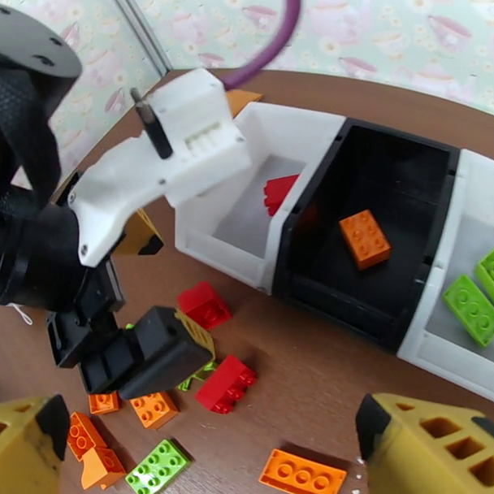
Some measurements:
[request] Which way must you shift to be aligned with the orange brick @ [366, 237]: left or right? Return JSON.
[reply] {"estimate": "right"}
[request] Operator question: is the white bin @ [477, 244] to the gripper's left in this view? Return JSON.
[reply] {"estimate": false}
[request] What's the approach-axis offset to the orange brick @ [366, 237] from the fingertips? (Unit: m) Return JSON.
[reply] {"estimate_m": 0.206}
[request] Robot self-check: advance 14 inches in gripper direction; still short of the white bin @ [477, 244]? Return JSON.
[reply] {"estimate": false}
